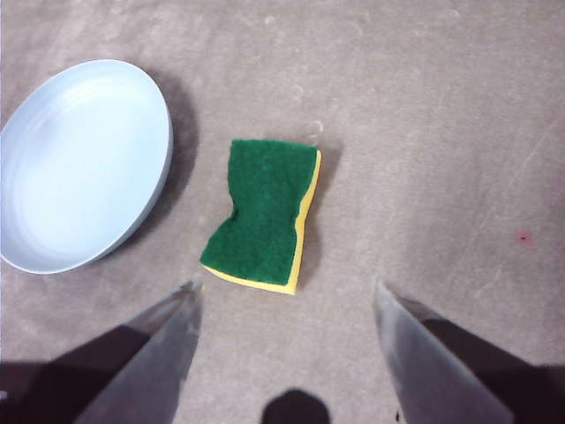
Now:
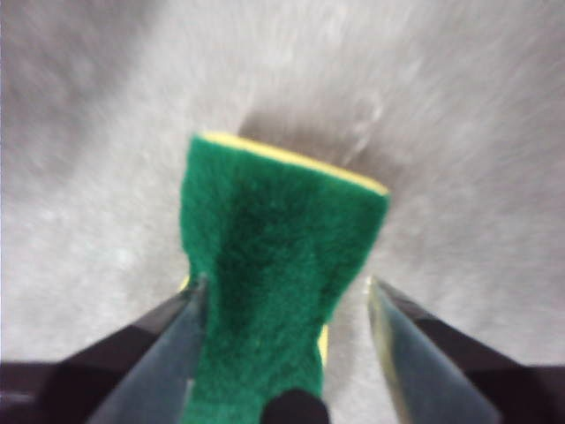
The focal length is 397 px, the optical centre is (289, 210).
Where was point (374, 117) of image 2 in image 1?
[320, 131]
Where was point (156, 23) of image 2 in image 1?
[218, 111]
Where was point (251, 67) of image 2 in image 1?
[261, 121]
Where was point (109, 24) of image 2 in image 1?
[197, 115]
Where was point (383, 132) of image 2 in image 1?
[325, 136]
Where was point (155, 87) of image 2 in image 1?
[217, 137]
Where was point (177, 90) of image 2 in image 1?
[227, 137]
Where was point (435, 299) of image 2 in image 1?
[360, 210]
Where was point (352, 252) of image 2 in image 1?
[305, 178]
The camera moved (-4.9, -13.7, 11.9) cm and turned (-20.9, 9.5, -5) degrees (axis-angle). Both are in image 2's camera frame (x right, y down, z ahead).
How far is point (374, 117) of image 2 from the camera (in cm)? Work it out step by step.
Match in image 1: (320, 131)
Lens distortion: small
Without the rotation = (320, 131) rotated by (20.9, -9.5, 5) degrees = (268, -39)
Shift in y = -39 - 117 = -156 px
Pixels from centre = -39 - 210 = -249 px
Depth = (focal length * move down - pixels from centre * move ahead) / shift = (397 * (-13.7) - (-249) * 11.9) / (-156) = (-5438.9 - (-2963.1)) / (-156) = -2475.8 / (-156) = 15.9 cm
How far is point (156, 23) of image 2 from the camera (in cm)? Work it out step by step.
Match in image 1: (218, 111)
Lens distortion: small
Without the rotation = (218, 111) rotated by (20.9, -9.5, 5) degrees = (144, -89)
Shift in y = -89 - 23 = -112 px
Pixels from centre = -89 - 210 = -299 px
Depth = (focal length * move down - pixels from centre * move ahead) / shift = (397 * (-13.7) - (-299) * 11.9) / (-112) = (-5438.9 - (-3558.1)) / (-112) = -1880.8 / (-112) = 16.8 cm
